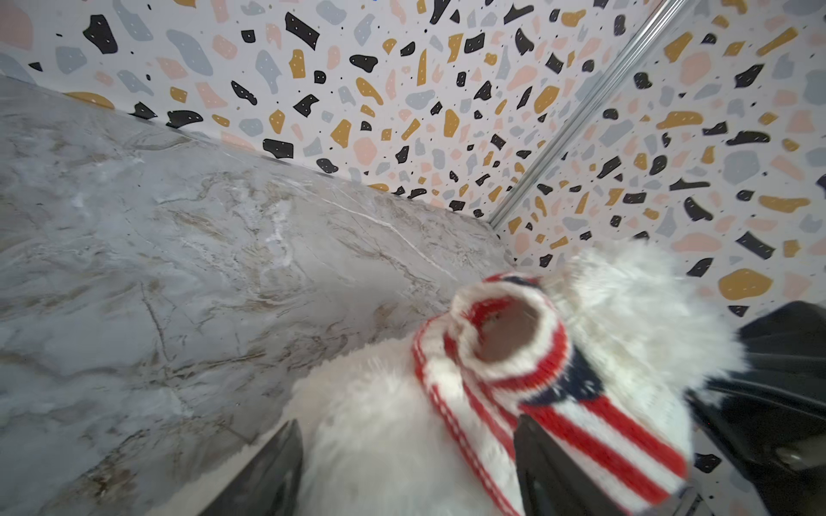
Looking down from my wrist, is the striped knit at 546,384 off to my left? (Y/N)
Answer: N
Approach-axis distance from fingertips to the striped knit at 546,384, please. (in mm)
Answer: 16 mm
